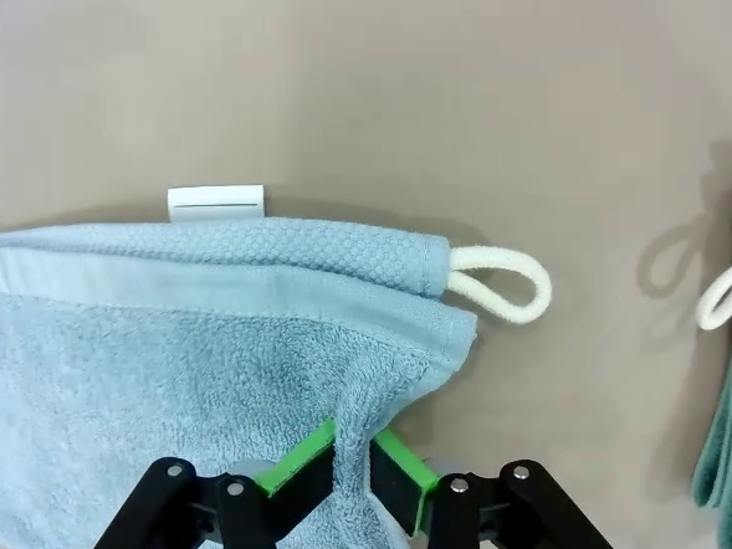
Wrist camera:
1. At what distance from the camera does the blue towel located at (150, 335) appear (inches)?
Roughly 5.0 in
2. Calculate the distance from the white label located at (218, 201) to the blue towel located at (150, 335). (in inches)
Roughly 1.8 in
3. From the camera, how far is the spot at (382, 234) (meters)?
Roughly 0.115 m
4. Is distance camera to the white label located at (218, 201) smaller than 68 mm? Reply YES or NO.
NO
